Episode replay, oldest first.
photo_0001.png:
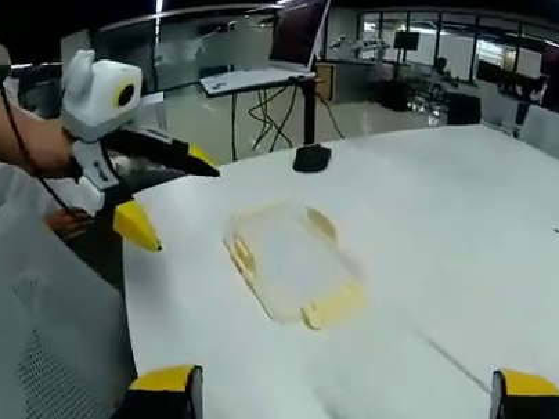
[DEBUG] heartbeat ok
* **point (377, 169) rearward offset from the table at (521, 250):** 23 centimeters
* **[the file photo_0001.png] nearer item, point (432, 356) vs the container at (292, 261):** point (432, 356)
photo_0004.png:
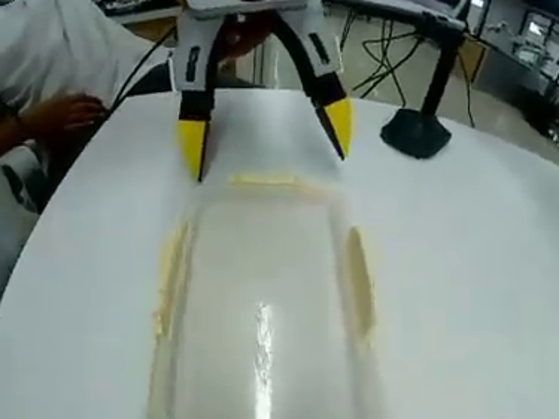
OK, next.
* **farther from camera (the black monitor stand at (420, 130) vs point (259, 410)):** the black monitor stand at (420, 130)
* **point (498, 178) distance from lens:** 32 centimeters
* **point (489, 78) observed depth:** 315 centimeters
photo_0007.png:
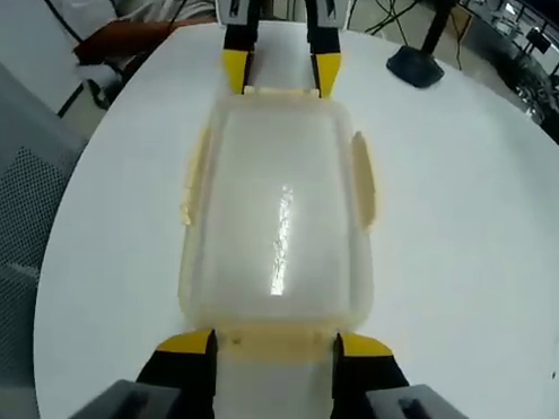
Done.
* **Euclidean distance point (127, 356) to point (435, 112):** 36 centimeters
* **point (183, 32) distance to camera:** 27 centimeters
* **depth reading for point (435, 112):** 21 centimeters
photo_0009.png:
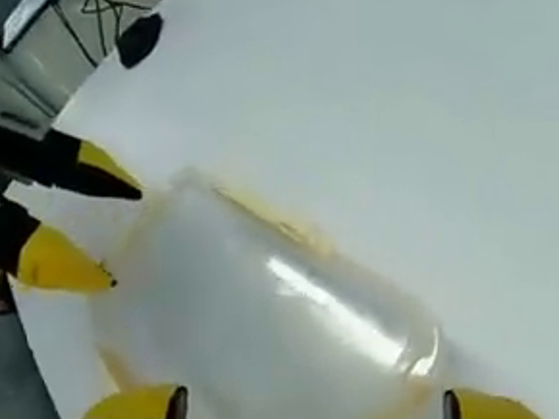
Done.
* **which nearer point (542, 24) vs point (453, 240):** point (453, 240)
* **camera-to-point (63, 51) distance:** 185 centimeters
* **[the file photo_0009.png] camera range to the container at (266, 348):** 23 centimeters
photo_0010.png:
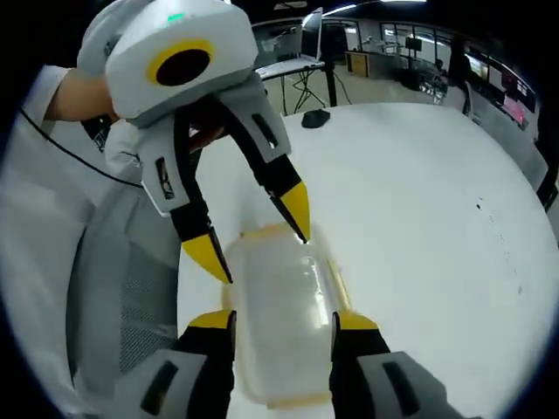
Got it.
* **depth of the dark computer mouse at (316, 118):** 43 centimeters
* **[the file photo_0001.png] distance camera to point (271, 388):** 20 centimeters
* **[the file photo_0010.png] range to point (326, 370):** 16 centimeters
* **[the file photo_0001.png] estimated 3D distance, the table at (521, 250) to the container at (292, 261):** 31 centimeters
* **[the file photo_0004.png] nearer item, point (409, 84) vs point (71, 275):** point (71, 275)
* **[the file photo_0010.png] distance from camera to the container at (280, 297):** 22 centimeters
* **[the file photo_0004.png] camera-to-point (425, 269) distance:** 20 centimeters
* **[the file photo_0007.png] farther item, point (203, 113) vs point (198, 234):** point (203, 113)
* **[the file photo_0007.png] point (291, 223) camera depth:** 15 centimeters
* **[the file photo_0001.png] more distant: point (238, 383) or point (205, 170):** point (205, 170)
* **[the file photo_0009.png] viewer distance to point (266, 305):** 25 centimeters
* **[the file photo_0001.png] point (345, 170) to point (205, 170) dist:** 28 centimeters
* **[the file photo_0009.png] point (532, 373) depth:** 16 centimeters
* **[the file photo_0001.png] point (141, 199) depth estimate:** 47 centimeters
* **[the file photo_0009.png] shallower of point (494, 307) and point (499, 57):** point (494, 307)
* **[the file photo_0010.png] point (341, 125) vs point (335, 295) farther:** point (341, 125)
